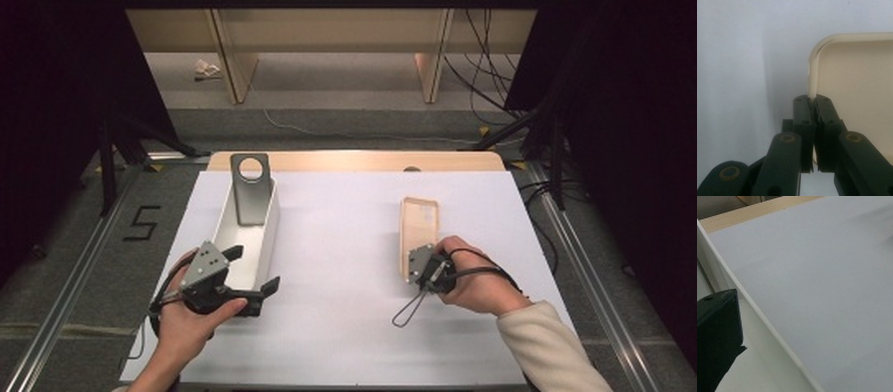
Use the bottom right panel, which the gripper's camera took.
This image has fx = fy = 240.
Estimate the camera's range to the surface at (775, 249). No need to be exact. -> 366mm
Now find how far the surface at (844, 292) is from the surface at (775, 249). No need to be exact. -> 133mm
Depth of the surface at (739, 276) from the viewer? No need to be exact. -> 328mm
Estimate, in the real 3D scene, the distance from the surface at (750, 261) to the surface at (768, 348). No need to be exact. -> 189mm
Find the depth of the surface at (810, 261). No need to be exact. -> 338mm
